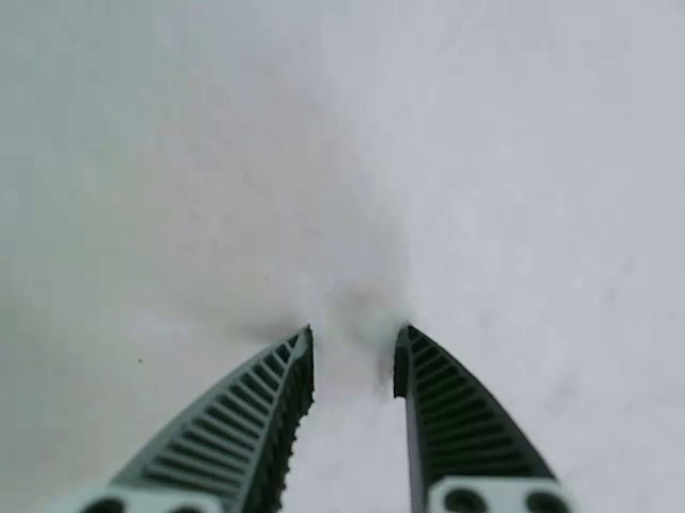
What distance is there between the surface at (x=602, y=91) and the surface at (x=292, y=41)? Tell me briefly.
About 8.7 cm, straight-line.

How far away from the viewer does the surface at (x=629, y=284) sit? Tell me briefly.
Depth: 15.0 cm.

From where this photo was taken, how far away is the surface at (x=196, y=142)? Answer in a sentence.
I'd say 13.7 cm.

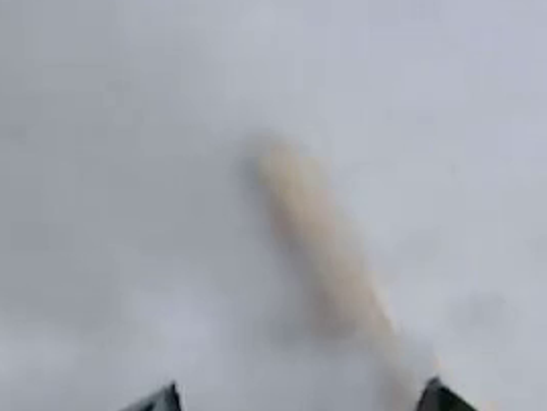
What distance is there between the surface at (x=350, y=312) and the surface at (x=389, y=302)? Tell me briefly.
About 0.6 cm, straight-line.

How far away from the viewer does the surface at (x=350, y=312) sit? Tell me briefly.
Depth: 13.4 cm.

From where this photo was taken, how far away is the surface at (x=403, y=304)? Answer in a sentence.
I'd say 13.4 cm.

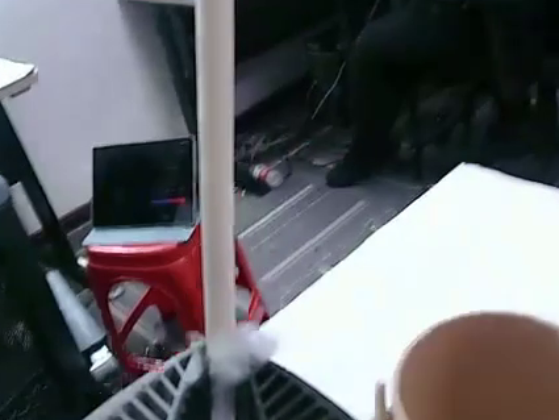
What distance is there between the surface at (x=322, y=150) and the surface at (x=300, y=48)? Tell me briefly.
About 53.6 cm, straight-line.

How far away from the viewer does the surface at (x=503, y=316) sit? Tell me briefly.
Depth: 23.3 cm.

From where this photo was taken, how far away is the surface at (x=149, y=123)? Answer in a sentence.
I'd say 222.4 cm.

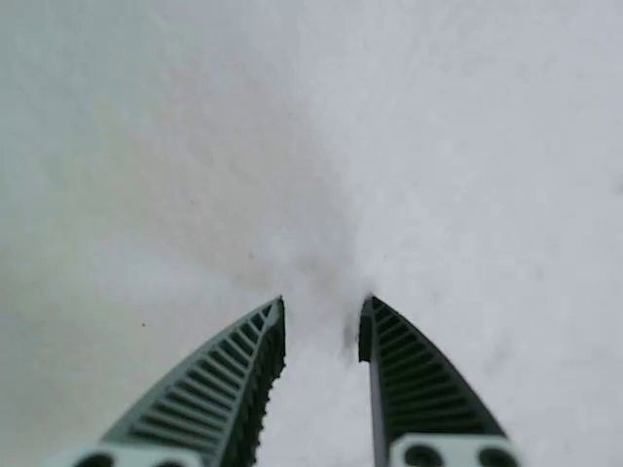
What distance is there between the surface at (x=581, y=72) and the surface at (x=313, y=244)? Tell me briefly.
About 10.4 cm, straight-line.

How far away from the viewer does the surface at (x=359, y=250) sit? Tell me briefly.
Depth: 15.4 cm.

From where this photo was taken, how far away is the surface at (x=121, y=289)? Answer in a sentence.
I'd say 15.6 cm.

